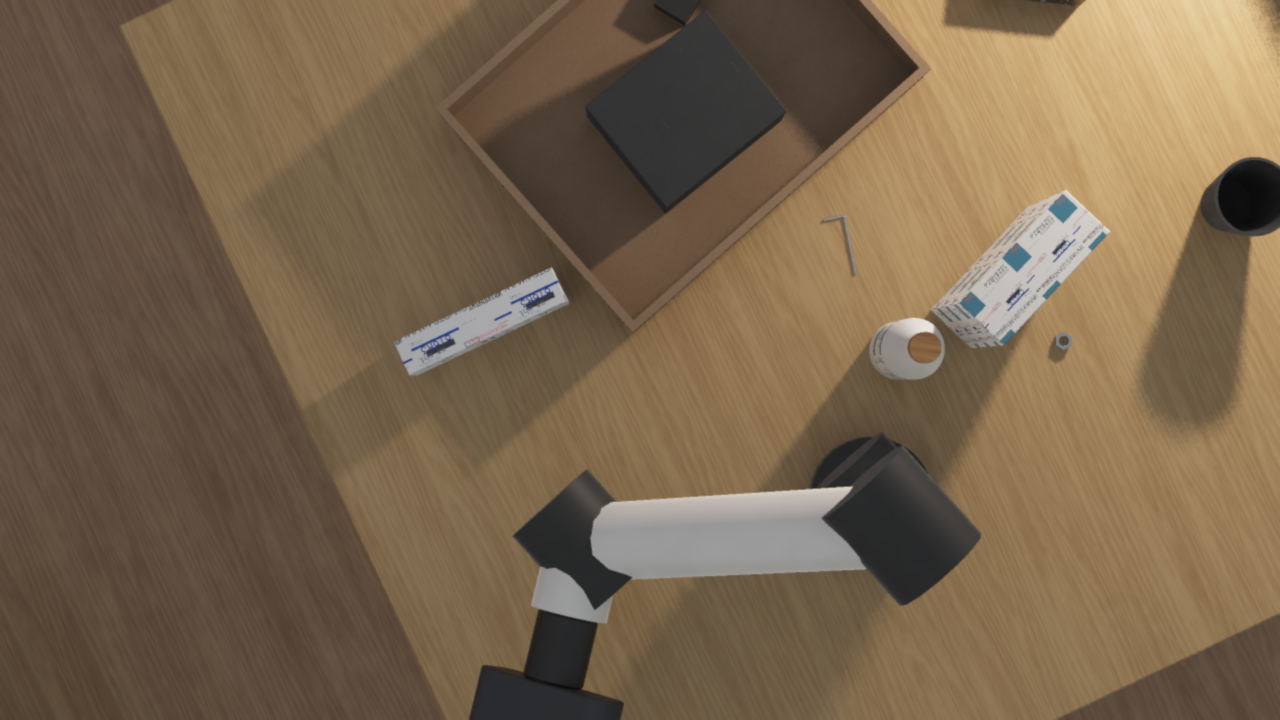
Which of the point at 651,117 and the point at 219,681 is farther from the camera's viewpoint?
the point at 219,681

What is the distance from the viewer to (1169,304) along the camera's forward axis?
2429mm

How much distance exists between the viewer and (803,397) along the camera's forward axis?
95.57 inches

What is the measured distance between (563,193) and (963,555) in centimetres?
63.8

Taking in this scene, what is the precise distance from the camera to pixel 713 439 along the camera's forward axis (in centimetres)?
242.7

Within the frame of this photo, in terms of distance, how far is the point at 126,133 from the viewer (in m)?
3.143

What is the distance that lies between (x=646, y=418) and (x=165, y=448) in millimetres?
960

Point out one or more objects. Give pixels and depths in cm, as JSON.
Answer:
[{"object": "cup", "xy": [1244, 198], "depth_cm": 242.6}]

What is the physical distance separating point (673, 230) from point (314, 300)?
1.242 ft

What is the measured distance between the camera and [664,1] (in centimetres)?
240.4

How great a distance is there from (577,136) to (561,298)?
0.191 metres

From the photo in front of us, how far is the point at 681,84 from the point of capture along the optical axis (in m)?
2.332

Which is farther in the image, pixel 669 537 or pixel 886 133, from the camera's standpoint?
pixel 886 133

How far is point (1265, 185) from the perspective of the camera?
93.57 inches

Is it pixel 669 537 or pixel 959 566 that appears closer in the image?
pixel 669 537

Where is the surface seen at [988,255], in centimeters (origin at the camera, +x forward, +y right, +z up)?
(235.8, 35.0, 10.5)

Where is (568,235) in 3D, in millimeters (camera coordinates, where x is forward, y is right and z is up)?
(2426, -74, 129)

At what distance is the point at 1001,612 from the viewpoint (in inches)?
95.51
